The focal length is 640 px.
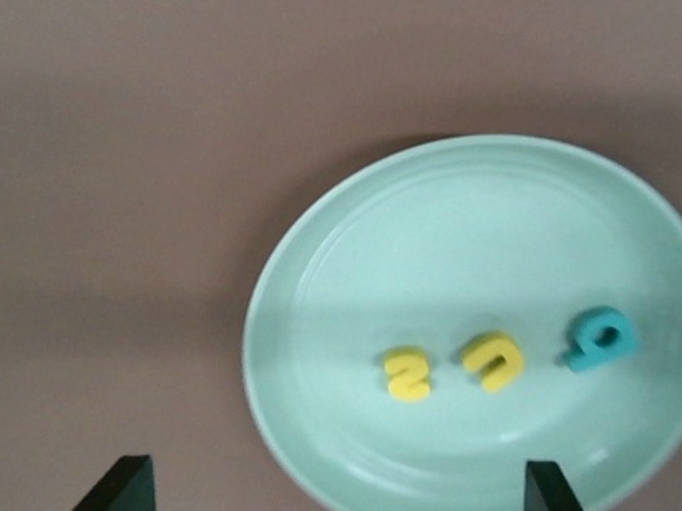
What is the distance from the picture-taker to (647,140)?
25.3cm

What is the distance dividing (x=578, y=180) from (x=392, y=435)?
147mm

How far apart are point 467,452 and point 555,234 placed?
0.384ft

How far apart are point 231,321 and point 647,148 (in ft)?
0.64

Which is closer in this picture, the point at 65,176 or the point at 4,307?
the point at 65,176

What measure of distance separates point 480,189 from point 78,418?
21.9 centimetres

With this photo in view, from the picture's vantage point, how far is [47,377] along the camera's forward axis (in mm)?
310

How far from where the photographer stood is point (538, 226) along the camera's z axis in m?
0.27

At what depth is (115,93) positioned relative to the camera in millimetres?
257

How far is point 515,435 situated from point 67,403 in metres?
0.21

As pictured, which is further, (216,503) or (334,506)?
(216,503)

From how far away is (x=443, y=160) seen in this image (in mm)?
248

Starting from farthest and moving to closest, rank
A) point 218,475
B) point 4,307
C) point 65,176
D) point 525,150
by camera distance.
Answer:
point 218,475 > point 4,307 > point 65,176 > point 525,150

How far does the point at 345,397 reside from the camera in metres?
0.30

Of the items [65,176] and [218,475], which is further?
[218,475]

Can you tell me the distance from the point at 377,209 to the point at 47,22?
145 mm

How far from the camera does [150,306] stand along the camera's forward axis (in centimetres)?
29.3

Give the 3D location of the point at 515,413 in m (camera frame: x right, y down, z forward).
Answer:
(0.083, 0.075, 0.302)

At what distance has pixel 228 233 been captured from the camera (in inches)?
10.93

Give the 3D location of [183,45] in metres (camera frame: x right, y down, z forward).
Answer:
(-0.060, -0.081, 0.249)

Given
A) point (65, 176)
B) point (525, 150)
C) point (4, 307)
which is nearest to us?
point (525, 150)

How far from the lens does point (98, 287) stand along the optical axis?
291mm

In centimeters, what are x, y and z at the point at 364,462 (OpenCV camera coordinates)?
(1.1, 9.9, 30.8)
